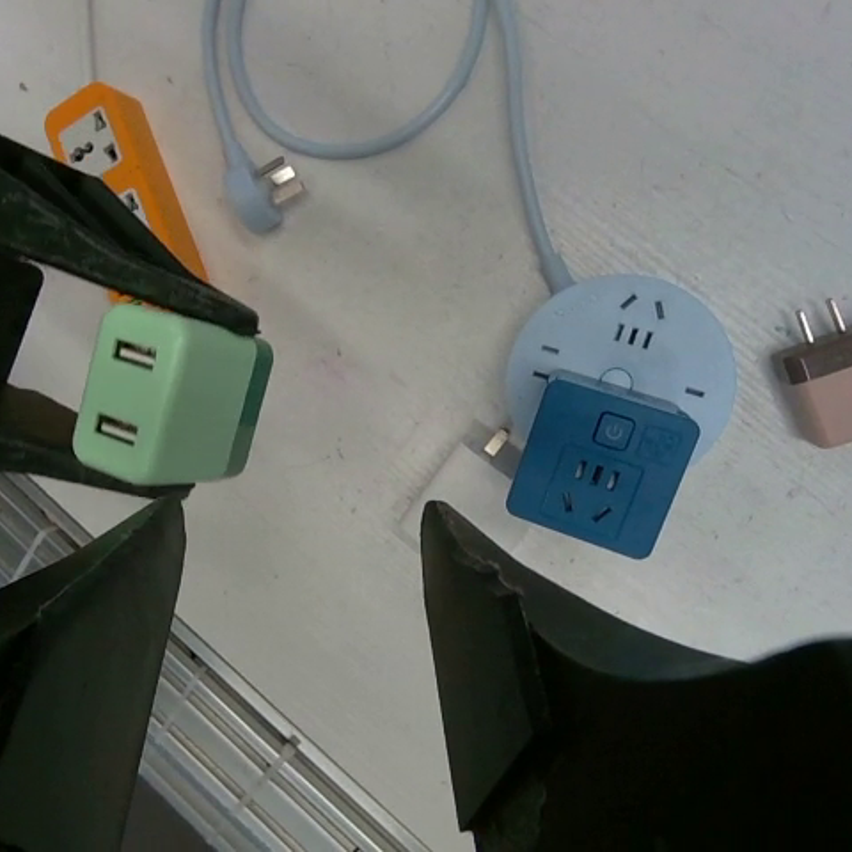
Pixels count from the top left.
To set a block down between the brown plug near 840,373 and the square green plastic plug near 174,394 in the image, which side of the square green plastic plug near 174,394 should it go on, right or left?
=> right
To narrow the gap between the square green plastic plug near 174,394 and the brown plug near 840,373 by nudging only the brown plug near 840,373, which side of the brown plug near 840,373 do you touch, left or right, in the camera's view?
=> right
